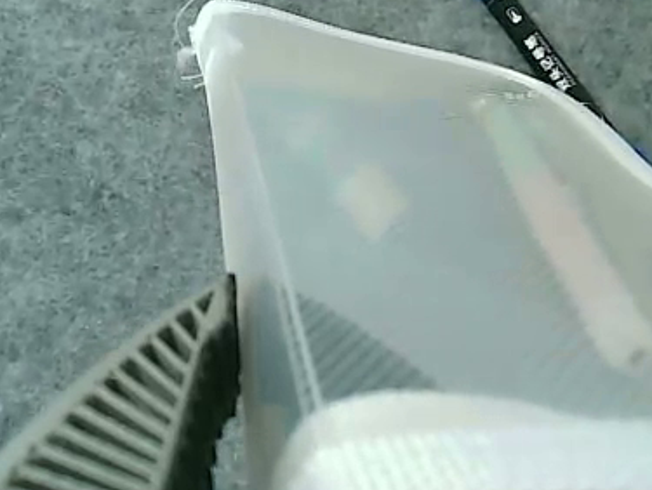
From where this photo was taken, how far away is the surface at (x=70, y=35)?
Maybe 29.6 cm.
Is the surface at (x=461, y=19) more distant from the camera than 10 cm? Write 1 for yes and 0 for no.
1
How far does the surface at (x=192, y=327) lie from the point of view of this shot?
It's 13.0 cm away.
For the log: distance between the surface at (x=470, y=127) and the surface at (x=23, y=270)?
That's roughly 16.6 cm.
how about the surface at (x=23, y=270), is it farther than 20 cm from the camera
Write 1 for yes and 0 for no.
1
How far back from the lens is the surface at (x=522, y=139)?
About 27.3 cm from the camera.
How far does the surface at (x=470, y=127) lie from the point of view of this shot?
Roughly 27.3 cm.
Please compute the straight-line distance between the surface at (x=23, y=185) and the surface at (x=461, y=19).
Roughly 17.6 cm.
